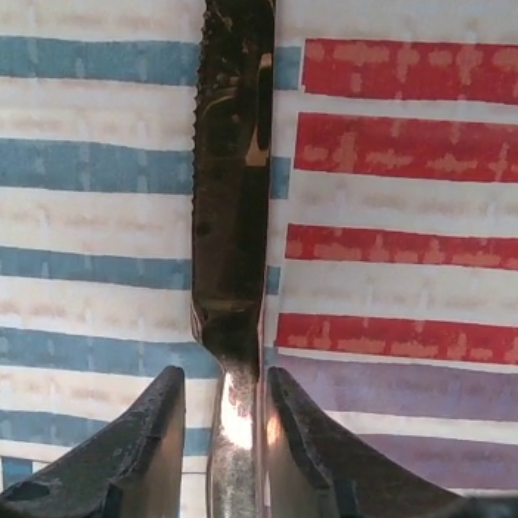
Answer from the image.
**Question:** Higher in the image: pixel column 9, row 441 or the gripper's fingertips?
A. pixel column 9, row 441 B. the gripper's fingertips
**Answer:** B

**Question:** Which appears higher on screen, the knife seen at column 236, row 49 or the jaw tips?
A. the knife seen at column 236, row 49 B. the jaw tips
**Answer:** A

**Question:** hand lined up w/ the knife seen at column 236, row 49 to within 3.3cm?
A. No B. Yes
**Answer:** A

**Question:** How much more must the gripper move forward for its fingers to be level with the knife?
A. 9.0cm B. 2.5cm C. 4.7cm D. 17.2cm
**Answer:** C

